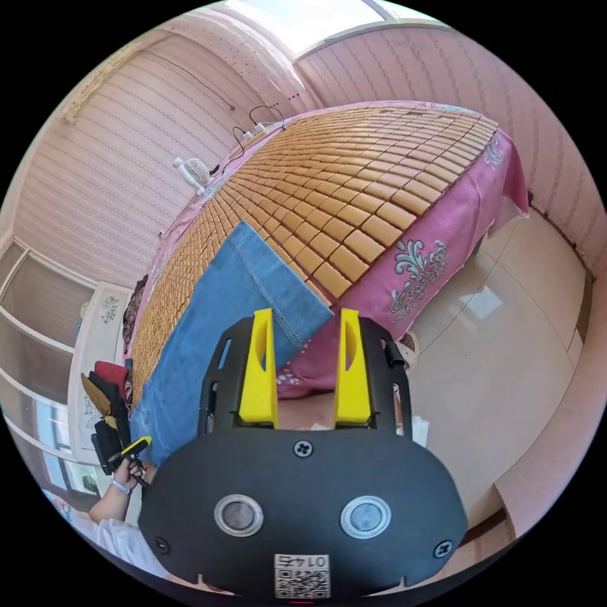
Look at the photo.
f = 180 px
[request] From this vantage point, how far off is the jeans @ (x=208, y=315) in metres?
[reply] 0.285 m, roughly.
[request] From this vantage point, how far off is the pink sheet @ (x=411, y=272) in metres?
[reply] 0.181 m, roughly.
[request] From this vantage point, how far off is the surface at (x=236, y=305) in metres?
[reply] 0.245 m, roughly.
[request] From this vantage point, how far off is the surface at (x=348, y=231) in metres?
[reply] 0.186 m, roughly.
[request] From this vantage point, how far off is the surface at (x=233, y=218) in metres?
[reply] 0.394 m, roughly.
[request] From this vantage point, how far off is the surface at (x=331, y=341) in metres?
[reply] 0.193 m, roughly.
[request] what is distance of the surface at (x=315, y=363) to the camera
Report lengths in metres.
[reply] Roughly 0.202 m from the viewpoint.
[request] How far from the camera would you say the surface at (x=170, y=260) is in metres?
[reply] That's 0.747 m.
